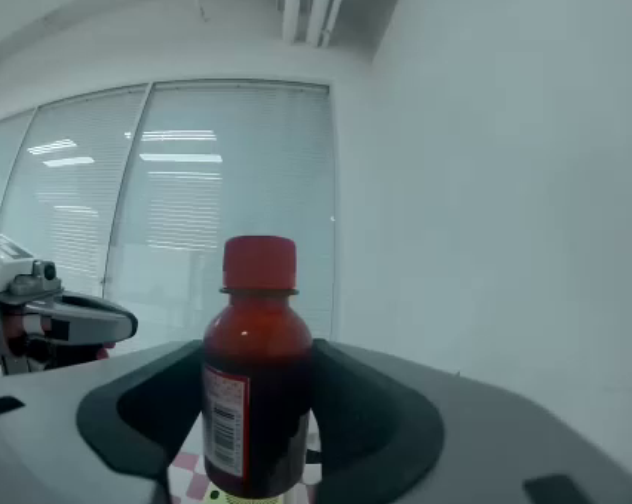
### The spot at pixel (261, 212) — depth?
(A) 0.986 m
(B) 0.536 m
A

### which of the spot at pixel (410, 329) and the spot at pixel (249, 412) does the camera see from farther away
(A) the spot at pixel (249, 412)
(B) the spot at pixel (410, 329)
B

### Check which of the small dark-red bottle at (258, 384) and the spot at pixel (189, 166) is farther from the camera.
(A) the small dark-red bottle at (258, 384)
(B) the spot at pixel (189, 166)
B

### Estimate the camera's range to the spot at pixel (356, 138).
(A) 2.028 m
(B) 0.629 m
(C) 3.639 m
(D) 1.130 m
D

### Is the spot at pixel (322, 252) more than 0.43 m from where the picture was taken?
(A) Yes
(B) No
A

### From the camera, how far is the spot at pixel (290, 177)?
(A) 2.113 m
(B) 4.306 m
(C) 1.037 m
C

